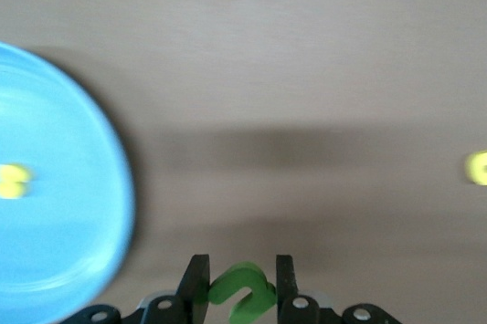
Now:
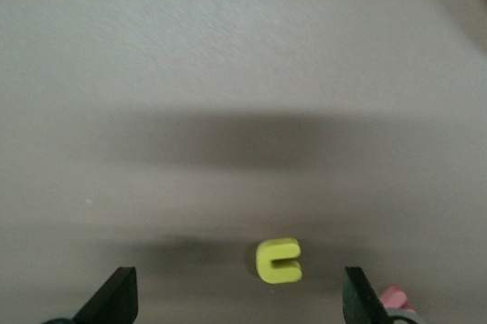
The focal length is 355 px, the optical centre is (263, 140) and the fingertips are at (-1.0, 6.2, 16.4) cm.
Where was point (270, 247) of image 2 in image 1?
[481, 155]
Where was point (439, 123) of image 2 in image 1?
out of view
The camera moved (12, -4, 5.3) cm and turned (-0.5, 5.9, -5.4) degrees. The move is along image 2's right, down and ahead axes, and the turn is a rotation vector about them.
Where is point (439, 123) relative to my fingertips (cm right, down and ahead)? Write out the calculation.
In image 1: out of view, so can't triangulate
Estimated depth ≈ 19.5 cm
Right of the camera = (x - centre x) × depth / focal length = (439 - 263) × 19.5 / 355 = 9.7 cm
Down from the camera = (y - centre y) × depth / focal length = (123 - 140) × 19.5 / 355 = -0.9 cm
From the fingertips = (right, down, depth) - fingertips = (9.7, -0.9, 19.5) - (-1.0, 6.2, 16.4) = (10.7, -7.1, 3.1) cm
Would the fingertips close on that exact spot? no
